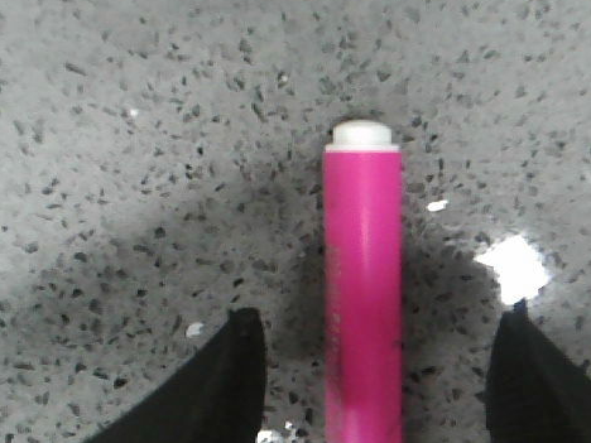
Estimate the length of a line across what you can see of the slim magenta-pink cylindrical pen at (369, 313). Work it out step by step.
Actual size ≈ 1.5 cm
Edges: (326, 313), (401, 313)
Size in pixels = 401 − 326 = 75 px
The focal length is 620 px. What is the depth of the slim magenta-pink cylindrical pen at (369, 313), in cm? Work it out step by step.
Distance = focal length × actual size ÷ size in pixels = 620 × 1.5 ÷ 75 = 12.4 cm
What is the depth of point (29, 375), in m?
0.132
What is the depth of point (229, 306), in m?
0.134
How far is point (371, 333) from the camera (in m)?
0.121
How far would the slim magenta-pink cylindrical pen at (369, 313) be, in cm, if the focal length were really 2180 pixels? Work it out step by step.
Distance = focal length × actual size ÷ size in pixels = 2180 × 1.5 ÷ 75 = 43.6 cm
